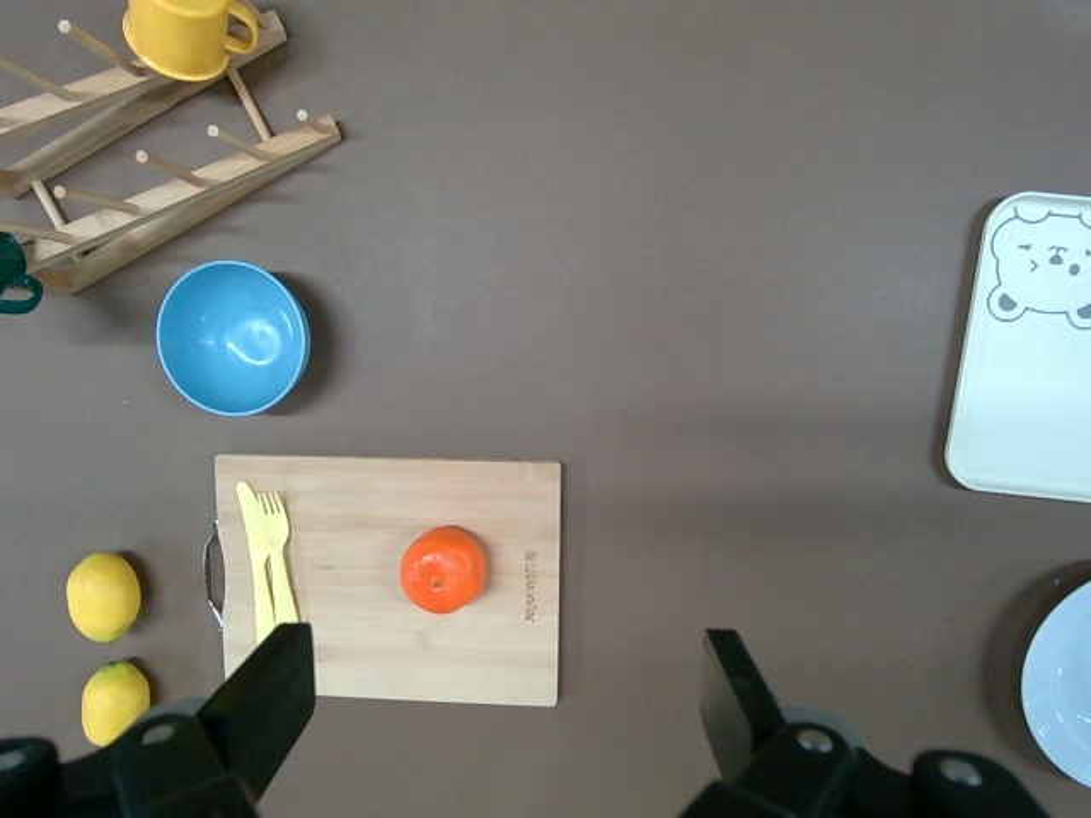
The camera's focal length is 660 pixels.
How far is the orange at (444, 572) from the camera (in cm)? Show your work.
Real span ≈ 7.4 cm
Endpoints: (444, 527), (444, 612)
Span in the image = 612 - 527 = 85 px
Distance = focal length × real span / span in the image = 660 × 7.4 / 85 = 57.5 cm
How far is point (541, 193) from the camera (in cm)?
60.1
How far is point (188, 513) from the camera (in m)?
0.65
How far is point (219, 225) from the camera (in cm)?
61.8
